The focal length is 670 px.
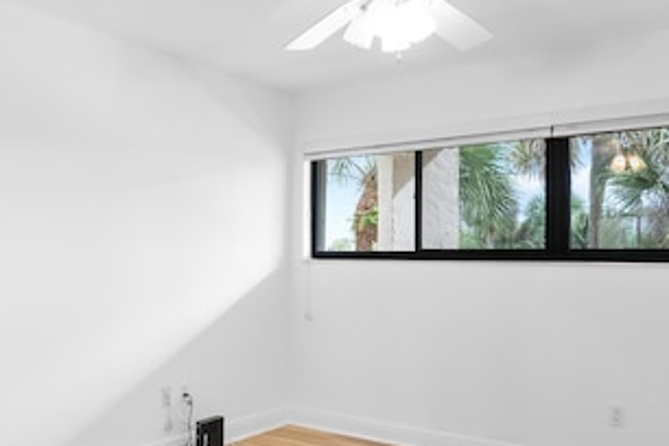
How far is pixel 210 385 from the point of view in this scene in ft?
12.6

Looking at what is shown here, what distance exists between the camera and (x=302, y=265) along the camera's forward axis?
4.44m

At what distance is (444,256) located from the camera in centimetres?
393

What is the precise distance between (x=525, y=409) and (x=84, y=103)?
8.99 feet

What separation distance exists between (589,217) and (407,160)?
3.85 feet

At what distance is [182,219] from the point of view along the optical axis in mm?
3718

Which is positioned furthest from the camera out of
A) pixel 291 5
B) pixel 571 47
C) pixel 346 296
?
pixel 346 296

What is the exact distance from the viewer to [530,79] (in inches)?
143

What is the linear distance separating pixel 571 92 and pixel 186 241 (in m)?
2.19

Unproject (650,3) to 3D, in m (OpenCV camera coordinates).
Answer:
(1.35, -0.93, 2.98)

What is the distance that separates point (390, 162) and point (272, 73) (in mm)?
920

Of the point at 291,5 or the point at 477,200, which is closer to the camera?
the point at 291,5

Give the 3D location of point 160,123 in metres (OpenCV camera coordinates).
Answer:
(-0.94, -0.52, 3.62)

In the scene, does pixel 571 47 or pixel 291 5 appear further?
pixel 571 47

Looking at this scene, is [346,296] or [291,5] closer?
[291,5]

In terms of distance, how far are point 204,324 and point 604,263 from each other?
7.21 ft

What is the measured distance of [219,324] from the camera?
3920 mm

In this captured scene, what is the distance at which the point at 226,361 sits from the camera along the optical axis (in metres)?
3.95

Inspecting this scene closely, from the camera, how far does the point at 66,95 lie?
3168 mm

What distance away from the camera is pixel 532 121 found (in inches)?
141

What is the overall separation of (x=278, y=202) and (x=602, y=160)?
1972 mm

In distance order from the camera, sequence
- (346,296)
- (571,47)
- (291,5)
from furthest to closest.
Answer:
1. (346,296)
2. (571,47)
3. (291,5)

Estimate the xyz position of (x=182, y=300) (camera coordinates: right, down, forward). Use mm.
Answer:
(-852, 443, 3687)
